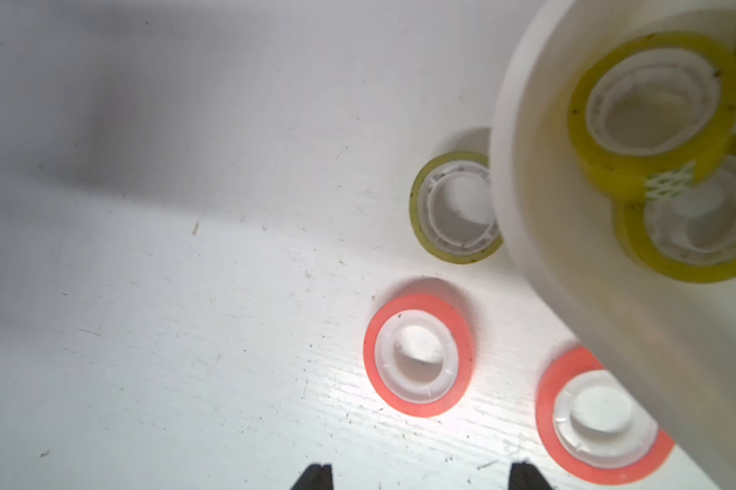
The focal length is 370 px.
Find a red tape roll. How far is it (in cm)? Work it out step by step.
Position in the image: (410, 303)
Opposite edges: (415, 294), (422, 417)
Apparent size = sqrt((422 - 415)^2 + (417 - 294)^2) = 123 px
Real size ≈ 5.5 cm
Depth = focal length * real size / apparent size = 370 * 5.5 / 123 = 16.5 cm
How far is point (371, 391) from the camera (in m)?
0.186
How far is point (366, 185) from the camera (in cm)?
17.4
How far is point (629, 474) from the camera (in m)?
0.153
